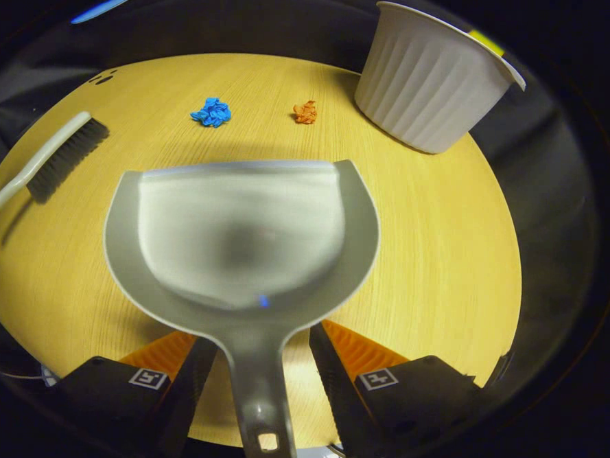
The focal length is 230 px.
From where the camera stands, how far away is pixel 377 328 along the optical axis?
0.16 metres

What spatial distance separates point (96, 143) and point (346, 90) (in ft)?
1.36

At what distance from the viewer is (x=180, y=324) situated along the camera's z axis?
100 millimetres

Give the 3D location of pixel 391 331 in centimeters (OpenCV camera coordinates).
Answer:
(8.0, 10.0, 16.4)

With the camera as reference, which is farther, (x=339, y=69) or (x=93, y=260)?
(x=339, y=69)

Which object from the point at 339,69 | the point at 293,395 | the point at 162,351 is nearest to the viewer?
the point at 162,351

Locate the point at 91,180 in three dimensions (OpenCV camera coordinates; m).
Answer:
(-0.235, -0.065, 0.153)

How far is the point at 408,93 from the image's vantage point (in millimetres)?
198

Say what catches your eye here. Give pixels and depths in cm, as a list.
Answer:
- orange scrap [306,112]: 23.4 cm
- desk [442,250]: 21.3 cm
- blue scrap [211,111]: 20.1 cm

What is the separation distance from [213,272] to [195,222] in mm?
45

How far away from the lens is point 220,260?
0.15 metres

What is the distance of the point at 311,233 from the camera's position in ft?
0.54

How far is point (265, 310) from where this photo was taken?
0.14m

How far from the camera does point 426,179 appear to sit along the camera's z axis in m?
0.26

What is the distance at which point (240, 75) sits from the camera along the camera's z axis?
0.935ft

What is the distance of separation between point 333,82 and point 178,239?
0.41 metres

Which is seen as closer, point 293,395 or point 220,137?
point 293,395

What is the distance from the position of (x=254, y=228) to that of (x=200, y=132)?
15.9 centimetres
